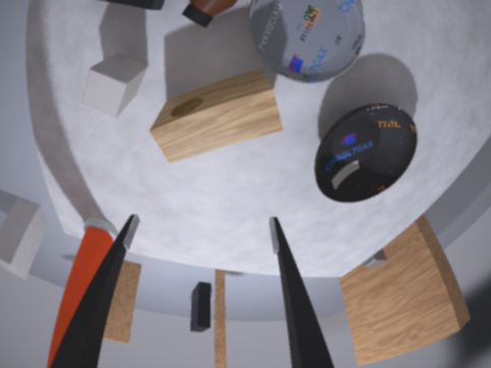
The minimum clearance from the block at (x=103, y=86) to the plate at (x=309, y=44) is 125 mm.
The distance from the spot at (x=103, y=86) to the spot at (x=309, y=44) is 229 mm.
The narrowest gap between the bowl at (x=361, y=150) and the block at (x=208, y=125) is 70 mm.
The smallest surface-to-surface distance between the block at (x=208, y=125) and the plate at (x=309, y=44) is 8 mm.
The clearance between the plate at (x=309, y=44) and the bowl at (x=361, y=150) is 45 mm.
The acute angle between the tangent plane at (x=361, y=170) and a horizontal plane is 33°.
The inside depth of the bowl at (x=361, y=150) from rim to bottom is 47 mm.
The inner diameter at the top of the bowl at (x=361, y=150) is 174 mm.
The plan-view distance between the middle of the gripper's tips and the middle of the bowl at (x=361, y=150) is 229 mm.
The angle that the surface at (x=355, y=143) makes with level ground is 0°.
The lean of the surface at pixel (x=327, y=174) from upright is 49°.
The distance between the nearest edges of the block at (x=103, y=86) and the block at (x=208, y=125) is 41 mm.
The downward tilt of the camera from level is 46°.
